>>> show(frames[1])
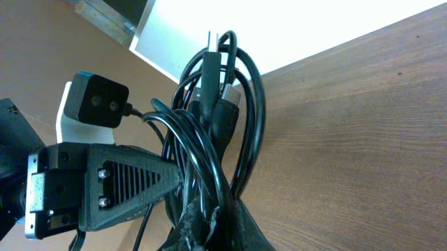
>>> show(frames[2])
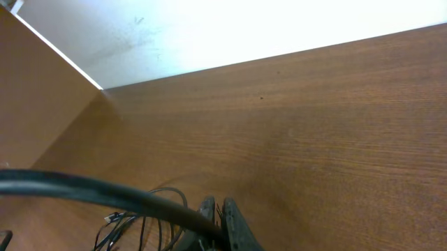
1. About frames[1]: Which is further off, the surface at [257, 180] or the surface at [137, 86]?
surface at [137, 86]
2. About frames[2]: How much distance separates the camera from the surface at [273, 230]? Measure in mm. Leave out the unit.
248
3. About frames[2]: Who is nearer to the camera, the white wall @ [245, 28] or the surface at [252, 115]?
surface at [252, 115]
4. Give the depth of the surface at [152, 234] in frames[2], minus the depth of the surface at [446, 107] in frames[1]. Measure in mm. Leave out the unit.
69
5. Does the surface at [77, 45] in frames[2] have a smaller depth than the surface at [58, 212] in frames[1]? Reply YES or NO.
NO
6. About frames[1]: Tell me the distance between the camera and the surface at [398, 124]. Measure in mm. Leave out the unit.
292
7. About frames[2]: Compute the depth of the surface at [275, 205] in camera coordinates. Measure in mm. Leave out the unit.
265
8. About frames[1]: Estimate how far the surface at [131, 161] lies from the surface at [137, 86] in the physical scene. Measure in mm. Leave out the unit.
845
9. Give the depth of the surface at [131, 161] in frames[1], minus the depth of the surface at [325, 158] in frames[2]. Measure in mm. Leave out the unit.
-98
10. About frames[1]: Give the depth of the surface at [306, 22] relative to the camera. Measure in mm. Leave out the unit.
475
